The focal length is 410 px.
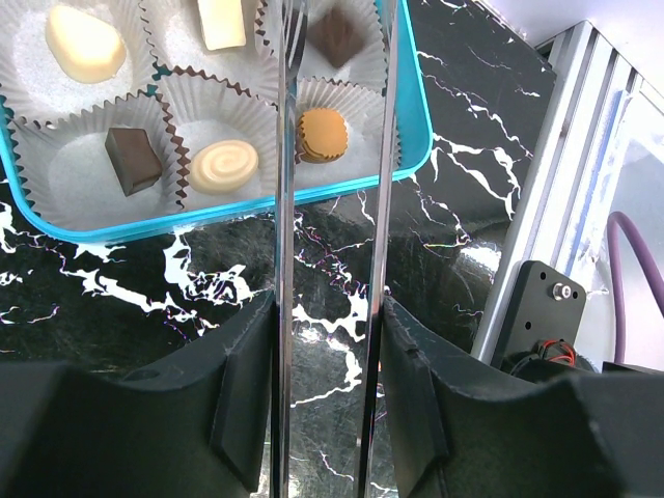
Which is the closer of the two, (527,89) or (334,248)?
(334,248)

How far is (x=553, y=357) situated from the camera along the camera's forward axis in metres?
0.304

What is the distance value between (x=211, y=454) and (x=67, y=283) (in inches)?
6.53

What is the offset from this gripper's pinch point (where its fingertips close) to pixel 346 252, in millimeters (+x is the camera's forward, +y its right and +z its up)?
(104, 10, 19)

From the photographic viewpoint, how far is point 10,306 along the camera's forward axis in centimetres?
18.5

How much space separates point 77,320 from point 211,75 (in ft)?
0.452

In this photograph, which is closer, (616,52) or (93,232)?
(93,232)

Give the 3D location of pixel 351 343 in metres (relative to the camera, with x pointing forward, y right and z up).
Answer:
(0.254, 0.011, -0.057)

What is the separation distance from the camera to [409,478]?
0.095 m

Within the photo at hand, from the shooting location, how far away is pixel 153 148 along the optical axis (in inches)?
7.62

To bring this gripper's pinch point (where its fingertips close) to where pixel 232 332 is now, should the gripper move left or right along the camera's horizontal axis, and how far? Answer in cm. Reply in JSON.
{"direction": "left", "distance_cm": 2.4}

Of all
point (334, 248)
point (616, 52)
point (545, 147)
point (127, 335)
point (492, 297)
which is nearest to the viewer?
point (127, 335)

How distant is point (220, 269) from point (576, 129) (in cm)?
31.4

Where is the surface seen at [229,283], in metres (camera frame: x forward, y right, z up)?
(0.225, -0.058, -0.017)

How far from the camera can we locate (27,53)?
0.583 ft

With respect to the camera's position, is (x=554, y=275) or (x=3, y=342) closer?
(x=3, y=342)

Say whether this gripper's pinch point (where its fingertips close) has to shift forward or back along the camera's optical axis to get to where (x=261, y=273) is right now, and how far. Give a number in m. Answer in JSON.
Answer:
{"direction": "forward", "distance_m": 0.083}

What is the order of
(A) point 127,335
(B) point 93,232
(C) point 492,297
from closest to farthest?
1. (B) point 93,232
2. (A) point 127,335
3. (C) point 492,297

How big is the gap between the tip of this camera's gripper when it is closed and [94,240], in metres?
0.095

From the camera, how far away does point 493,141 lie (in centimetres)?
30.3

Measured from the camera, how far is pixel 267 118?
20.8cm

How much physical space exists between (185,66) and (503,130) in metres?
0.231

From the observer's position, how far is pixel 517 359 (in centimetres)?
29.6

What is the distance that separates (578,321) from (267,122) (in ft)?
0.941

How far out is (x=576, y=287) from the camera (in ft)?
1.061

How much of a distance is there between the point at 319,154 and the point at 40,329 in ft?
0.535

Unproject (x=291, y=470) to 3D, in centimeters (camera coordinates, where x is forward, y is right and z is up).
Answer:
(23.8, -2.5, -12.9)
